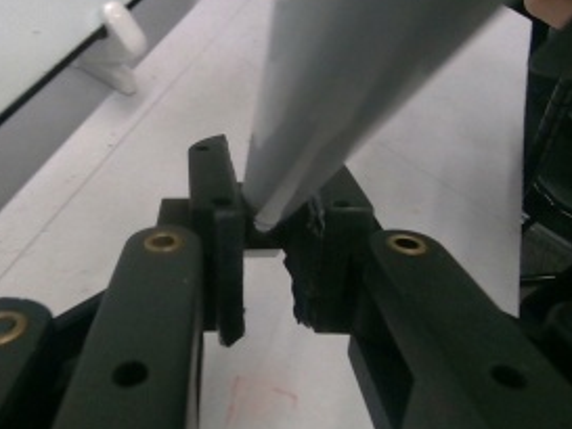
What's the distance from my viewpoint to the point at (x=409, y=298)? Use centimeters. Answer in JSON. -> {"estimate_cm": 6.9}
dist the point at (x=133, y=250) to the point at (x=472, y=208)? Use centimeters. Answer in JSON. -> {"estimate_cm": 23.0}
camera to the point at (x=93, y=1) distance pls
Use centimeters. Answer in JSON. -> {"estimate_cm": 17.2}
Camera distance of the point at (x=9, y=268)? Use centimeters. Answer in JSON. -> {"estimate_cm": 14.2}
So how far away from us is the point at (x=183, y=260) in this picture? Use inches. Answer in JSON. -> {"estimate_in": 2.9}
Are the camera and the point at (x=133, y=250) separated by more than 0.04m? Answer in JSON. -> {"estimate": true}
